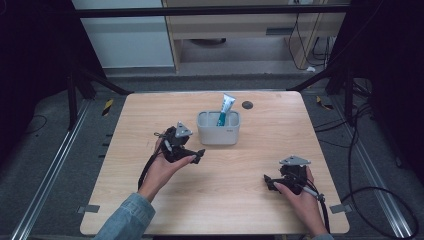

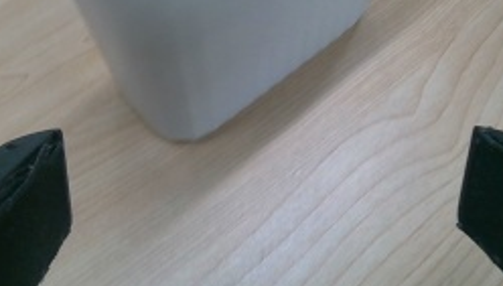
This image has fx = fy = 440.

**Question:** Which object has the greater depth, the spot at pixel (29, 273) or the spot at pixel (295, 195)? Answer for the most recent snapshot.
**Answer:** The spot at pixel (295, 195).

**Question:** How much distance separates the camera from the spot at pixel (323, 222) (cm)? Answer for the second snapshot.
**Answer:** Approximately 20.3 centimeters.

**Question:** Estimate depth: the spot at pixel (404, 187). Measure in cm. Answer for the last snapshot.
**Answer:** Approximately 21.0 centimeters.

